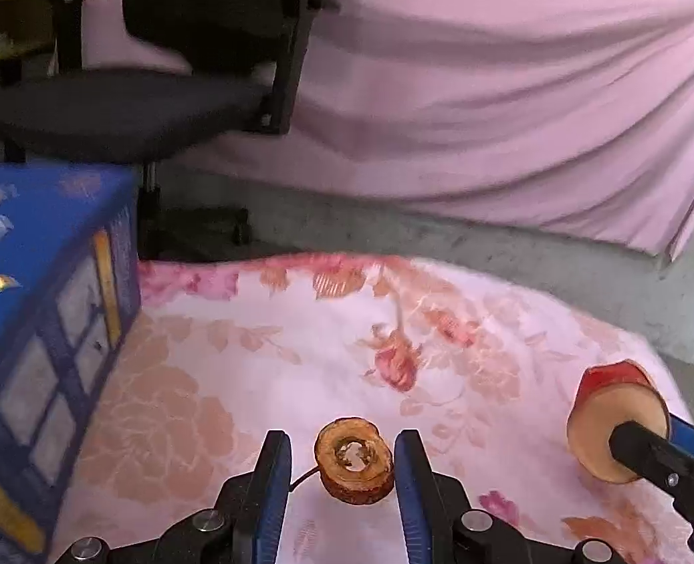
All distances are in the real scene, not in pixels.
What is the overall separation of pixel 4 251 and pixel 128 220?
6.5cm

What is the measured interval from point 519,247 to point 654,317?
71.4 centimetres

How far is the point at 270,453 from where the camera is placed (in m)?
0.098

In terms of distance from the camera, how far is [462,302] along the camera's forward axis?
0.272 metres

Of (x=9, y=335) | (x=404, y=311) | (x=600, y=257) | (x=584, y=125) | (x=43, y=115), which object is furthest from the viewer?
(x=600, y=257)

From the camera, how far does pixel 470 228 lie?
113.6 centimetres

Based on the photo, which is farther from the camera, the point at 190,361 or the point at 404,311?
the point at 404,311

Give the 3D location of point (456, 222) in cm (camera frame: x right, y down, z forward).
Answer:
(30.8, -17.3, 112.5)

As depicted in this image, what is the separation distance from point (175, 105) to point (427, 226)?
815 millimetres

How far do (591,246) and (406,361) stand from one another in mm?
1184

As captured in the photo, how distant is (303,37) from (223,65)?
32.0 cm

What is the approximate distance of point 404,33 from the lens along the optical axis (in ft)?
2.607

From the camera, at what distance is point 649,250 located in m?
1.029

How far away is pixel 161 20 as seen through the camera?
692mm

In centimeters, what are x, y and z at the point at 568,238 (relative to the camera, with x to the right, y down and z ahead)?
(66.9, -15.2, 111.8)

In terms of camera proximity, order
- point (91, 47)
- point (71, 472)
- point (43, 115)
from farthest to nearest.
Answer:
point (91, 47)
point (43, 115)
point (71, 472)

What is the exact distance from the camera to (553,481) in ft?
0.536

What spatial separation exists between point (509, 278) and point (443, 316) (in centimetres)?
106.4

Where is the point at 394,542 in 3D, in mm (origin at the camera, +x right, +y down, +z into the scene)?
(17, 87, 117)

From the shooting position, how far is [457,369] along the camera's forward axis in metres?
0.220

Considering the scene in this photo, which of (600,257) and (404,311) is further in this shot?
(600,257)

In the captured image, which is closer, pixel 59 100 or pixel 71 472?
pixel 71 472

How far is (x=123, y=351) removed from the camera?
15.7 centimetres
